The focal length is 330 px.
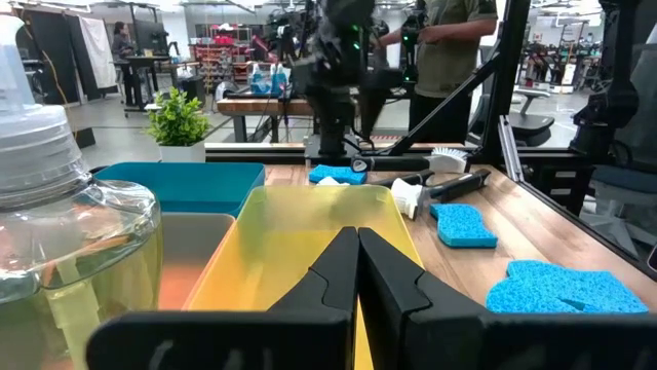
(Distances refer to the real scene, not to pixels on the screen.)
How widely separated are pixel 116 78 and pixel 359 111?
15.179ft

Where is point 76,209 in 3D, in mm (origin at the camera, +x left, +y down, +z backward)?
(161, 14, -208)

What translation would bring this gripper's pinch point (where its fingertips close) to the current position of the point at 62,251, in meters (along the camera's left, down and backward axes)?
(0.166, 0.018, -0.081)

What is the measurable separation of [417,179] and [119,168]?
1.725 ft

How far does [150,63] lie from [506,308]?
182.55 inches

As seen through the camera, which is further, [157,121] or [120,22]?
[120,22]

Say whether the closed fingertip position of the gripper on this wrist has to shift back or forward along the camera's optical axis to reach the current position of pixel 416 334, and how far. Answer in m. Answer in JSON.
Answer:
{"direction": "back", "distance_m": 0.053}

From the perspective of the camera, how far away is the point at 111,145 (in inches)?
124.69

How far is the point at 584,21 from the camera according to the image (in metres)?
3.451

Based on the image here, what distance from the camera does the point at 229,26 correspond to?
12.906ft

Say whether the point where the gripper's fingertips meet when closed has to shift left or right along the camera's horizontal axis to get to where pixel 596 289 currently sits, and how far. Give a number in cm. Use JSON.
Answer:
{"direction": "right", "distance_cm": 27.6}

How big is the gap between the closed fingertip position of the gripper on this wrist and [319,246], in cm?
35.8

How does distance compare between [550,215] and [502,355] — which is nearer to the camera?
[502,355]

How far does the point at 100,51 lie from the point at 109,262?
4765 millimetres

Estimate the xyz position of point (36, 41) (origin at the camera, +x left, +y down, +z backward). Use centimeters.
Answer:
(303.7, -150.3, -339.4)

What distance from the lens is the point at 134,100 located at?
13.607 ft

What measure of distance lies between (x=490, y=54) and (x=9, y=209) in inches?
35.24

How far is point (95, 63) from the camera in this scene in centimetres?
383.3

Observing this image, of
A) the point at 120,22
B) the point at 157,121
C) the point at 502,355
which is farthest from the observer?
the point at 120,22

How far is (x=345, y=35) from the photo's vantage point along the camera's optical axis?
1.526 ft

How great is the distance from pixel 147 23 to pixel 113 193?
4.666m

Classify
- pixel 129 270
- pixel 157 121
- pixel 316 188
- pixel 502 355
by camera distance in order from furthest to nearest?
pixel 157 121 → pixel 316 188 → pixel 129 270 → pixel 502 355

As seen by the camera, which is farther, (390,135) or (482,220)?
(390,135)

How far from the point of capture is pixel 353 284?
0.068 meters

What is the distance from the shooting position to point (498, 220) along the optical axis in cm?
53.7

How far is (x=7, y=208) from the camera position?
0.190m

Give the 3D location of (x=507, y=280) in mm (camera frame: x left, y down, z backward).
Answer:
(-196, 103, -367)
